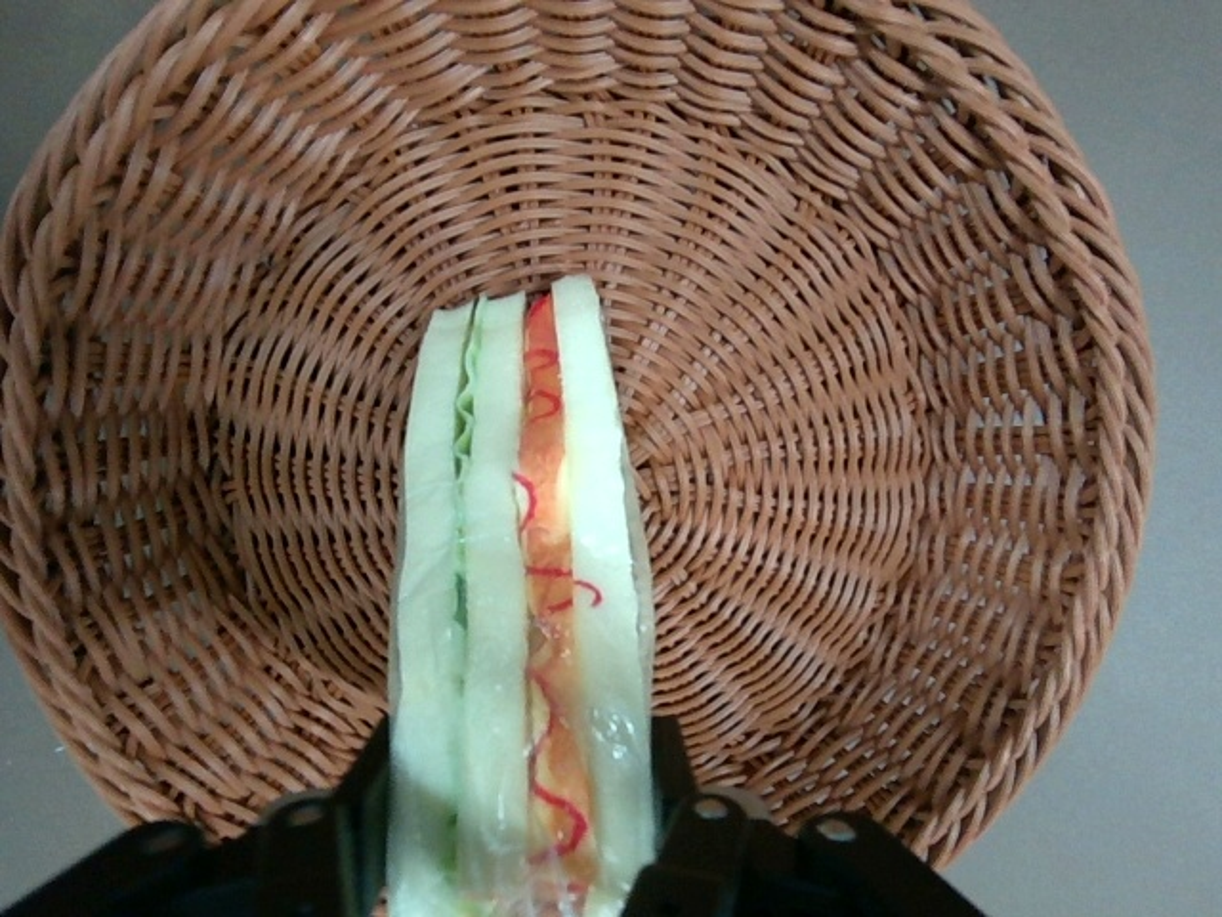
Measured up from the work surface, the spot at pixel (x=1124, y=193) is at 0 millimeters.
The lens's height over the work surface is 234 millimeters.
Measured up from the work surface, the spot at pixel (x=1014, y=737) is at 58 millimeters.
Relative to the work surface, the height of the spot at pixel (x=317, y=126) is 29 millimeters.
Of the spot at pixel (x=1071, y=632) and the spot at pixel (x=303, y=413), the spot at pixel (x=303, y=413) is lower.
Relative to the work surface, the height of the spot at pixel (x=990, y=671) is 43 millimeters.
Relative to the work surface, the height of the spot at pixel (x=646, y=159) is 16 millimeters.
